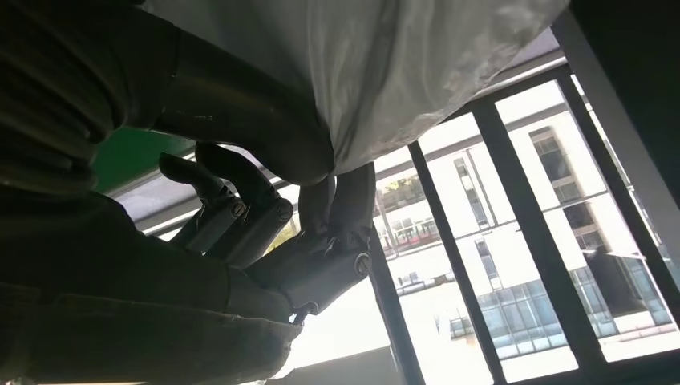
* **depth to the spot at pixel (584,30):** 0.235 m
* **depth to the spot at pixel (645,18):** 0.223 m
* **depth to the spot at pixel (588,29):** 0.234 m
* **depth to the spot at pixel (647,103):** 0.218 m
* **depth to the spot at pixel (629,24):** 0.226 m
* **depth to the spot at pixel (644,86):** 0.219 m
